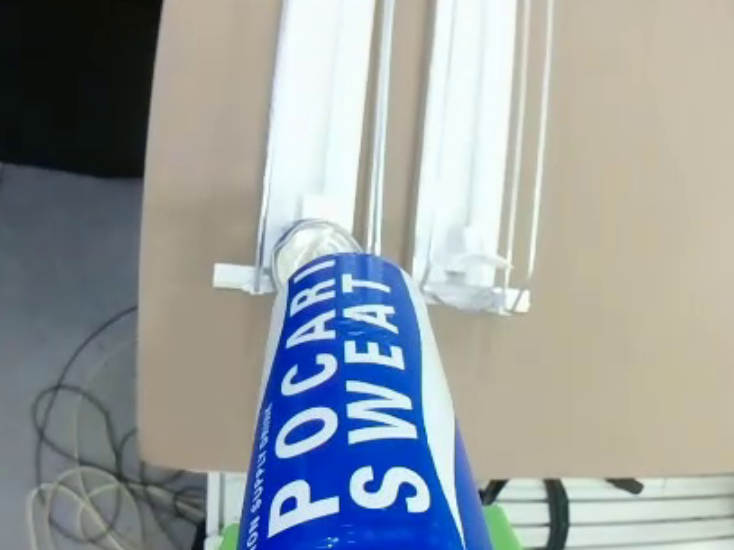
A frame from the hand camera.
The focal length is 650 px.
Where along the depth axis is the surface at 40,208, counting from the camera? Round it. Answer in a sentence.
That's 133 cm.
Compared with the surface at 300,85, is the surface at 31,289 closer to the camera?
No.
Which is more close to camera, the surface at 675,532 or the surface at 543,383? Answer in a sentence.
That would be the surface at 543,383.
What's the camera depth reading for the surface at 596,495? Round it. Tell me briefly.
Roughly 69 cm from the viewpoint.
Estimate the distance that separates the surface at 543,383 and the surface at 31,289. Round it. Answer in a sentence.
They're about 121 cm apart.
I want to know how far the surface at 0,545 is from the camera. Round it. Tell me briefly.
Depth: 133 cm.
